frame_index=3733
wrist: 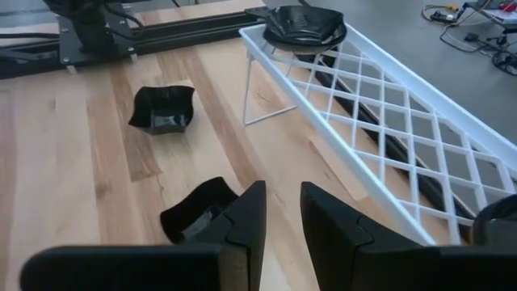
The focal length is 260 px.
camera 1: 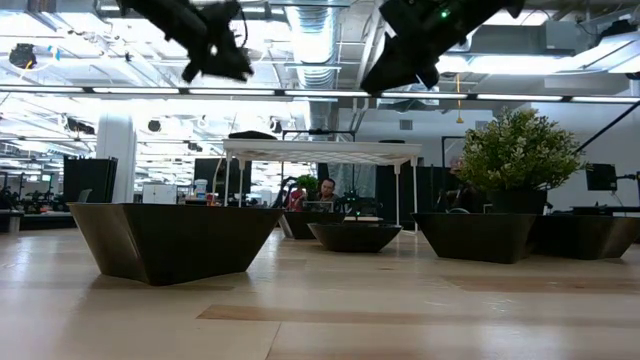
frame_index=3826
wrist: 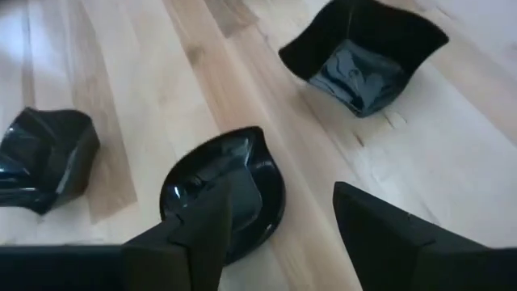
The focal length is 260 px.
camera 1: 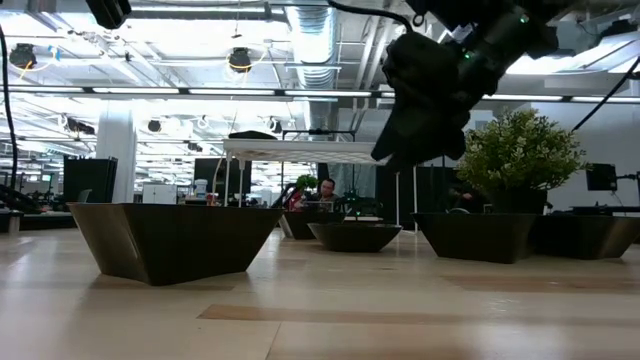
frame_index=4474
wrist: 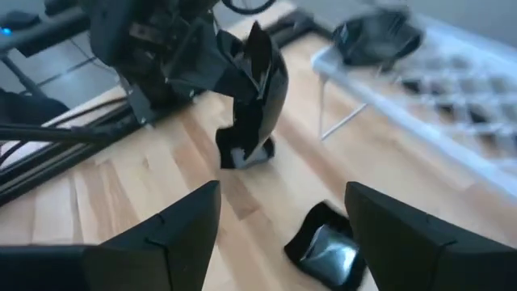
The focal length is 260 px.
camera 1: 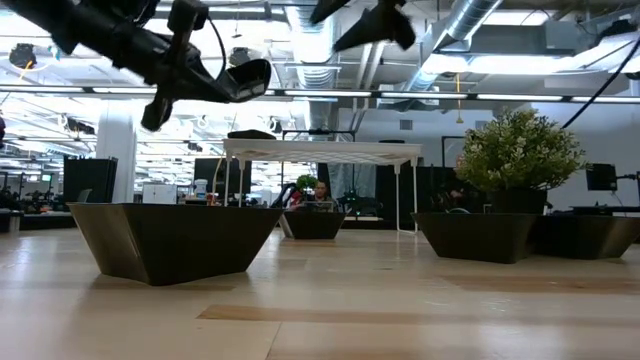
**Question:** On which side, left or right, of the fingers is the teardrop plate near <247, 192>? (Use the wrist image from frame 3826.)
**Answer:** Left for the teardrop plate near <247, 192>.

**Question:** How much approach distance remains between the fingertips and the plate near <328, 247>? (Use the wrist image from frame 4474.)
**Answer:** Approx. 0.162 m.

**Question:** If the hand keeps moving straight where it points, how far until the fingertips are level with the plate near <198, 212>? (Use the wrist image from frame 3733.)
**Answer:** Something like 0.165 m.

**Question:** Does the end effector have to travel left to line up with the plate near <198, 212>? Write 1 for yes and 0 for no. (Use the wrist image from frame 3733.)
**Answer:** 1

